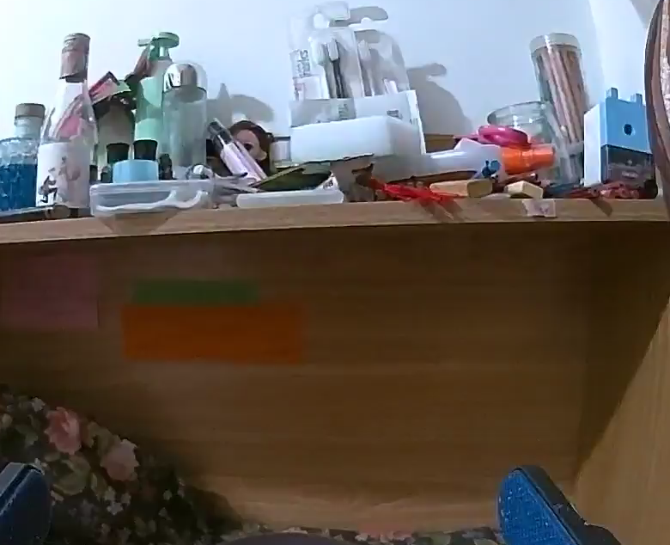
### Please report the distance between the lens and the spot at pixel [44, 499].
Approximately 0.090 m.

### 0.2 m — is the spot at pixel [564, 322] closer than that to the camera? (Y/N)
N

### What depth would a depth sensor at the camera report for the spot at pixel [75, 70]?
About 0.392 m from the camera.

